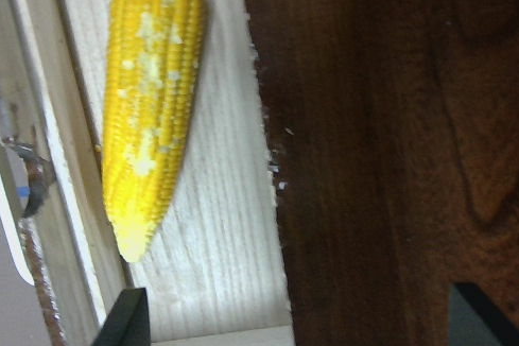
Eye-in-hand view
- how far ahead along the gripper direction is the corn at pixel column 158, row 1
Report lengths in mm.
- About 105 millimetres along the axis.
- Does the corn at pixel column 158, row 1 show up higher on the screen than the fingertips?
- Yes.
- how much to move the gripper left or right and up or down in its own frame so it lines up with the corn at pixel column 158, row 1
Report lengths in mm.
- It's 64 millimetres left and 107 millimetres up.
